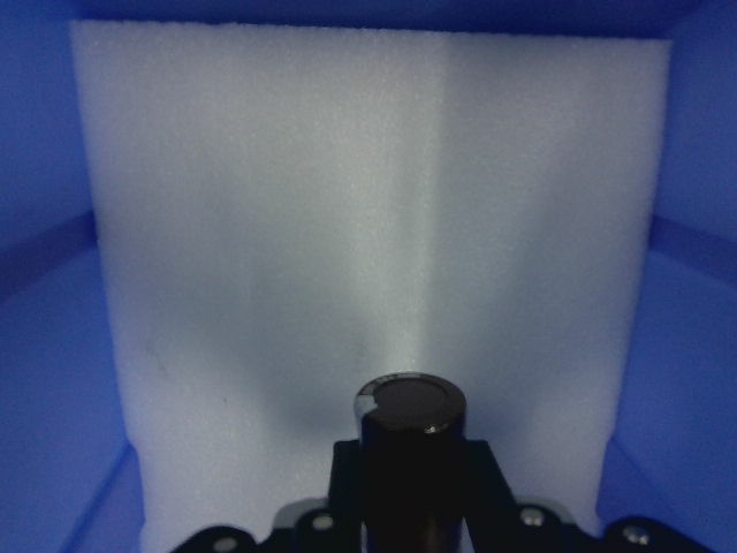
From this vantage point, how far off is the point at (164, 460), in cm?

20 cm

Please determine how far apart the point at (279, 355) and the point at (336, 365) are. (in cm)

2 cm

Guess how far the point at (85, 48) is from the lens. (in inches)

6 in

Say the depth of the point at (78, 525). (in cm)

17 cm

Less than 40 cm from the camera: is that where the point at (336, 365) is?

yes

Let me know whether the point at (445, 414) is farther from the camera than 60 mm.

yes

